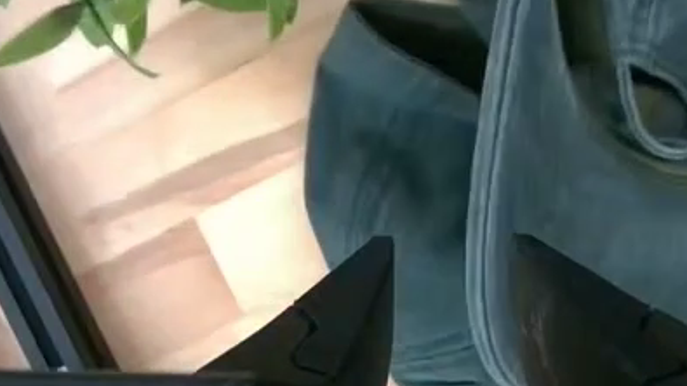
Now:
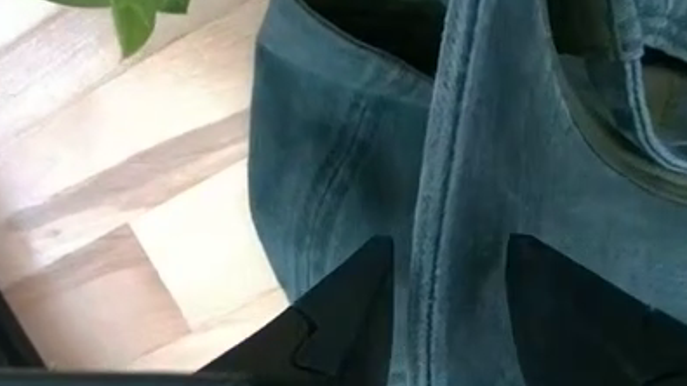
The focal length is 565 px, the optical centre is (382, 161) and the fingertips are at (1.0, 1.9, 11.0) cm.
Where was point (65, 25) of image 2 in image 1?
[153, 50]
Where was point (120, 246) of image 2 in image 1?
[185, 238]
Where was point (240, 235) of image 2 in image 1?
[293, 227]
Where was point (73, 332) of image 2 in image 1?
[136, 317]
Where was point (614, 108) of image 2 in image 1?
[610, 107]
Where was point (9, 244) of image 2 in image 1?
[85, 236]
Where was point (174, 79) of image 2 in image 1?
[242, 95]
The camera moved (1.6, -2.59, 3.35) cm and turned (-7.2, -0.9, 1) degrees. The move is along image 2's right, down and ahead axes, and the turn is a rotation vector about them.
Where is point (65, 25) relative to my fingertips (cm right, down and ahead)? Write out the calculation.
In image 1: (153, 50)
Lens distortion: small
With the camera's turn undone = (153, 50) rotated by (7.2, 0.9, -1) degrees = (153, -21)
Shift in x = 153 - 65 = 88 px
Pixels from centre = 153 - 382 = -229 px
Depth = (focal length * move right - pixels from centre * move ahead) / shift = (565 * 1.6 - (-229) * 3.35) / 88 = (904 - (-767.15)) / 88 = 1671.15 / 88 = 19.0 cm
Right of the camera = (x - centre x) * depth / focal length = (65 - 382) * 19.0 / 565 = -10.7 cm
Down from the camera = (y - centre y) * depth / focal length = (25 - 161) * 19.0 / 565 = -4.6 cm
From the fingertips = (right, down, depth) - fingertips = (-10.7, -4.6, 19.0) - (1.0, 1.9, 11.0) = (-11.7, -6.5, 8.0) cm
Would closing now pinch that exact spot? no
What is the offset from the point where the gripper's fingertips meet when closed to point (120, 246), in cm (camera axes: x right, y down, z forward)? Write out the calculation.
In image 1: (185, 238)
Lens distortion: small
With the camera's turn undone = (185, 238) rotated by (7.2, 0.9, -1) degrees = (197, 170)
Shift in x = 197 - 120 = 77 px
Pixels from centre = 197 - 382 = -185 px
Depth = (focal length * move right - pixels from centre * move ahead) / shift = (565 * 1.6 - (-185) * 3.35) / 77 = (904 - (-619.75)) / 77 = 1523.75 / 77 = 19.8 cm
Right of the camera = (x - centre x) * depth / focal length = (120 - 382) * 19.8 / 565 = -9.2 cm
Down from the camera = (y - centre y) * depth / focal length = (246 - 161) * 19.8 / 565 = 3.0 cm
From the fingertips = (right, down, depth) - fingertips = (-9.2, 3.0, 19.8) - (1.0, 1.9, 11.0) = (-10.2, 1.1, 8.8) cm
Would closing now pinch that exact spot? no
